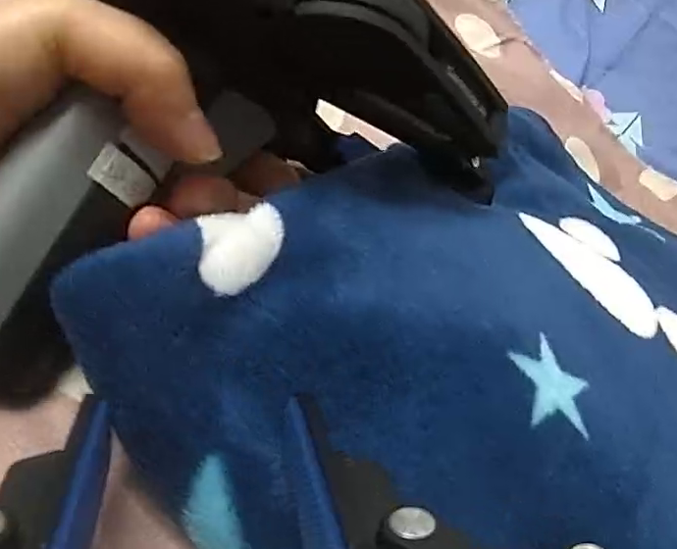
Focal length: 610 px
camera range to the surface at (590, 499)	12.1 cm
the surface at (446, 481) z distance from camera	12.1 cm
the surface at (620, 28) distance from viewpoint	98.3 cm
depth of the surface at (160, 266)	11.7 cm
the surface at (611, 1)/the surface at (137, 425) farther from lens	the surface at (611, 1)
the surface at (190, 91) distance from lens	14.1 cm
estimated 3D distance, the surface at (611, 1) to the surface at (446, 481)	115.5 cm
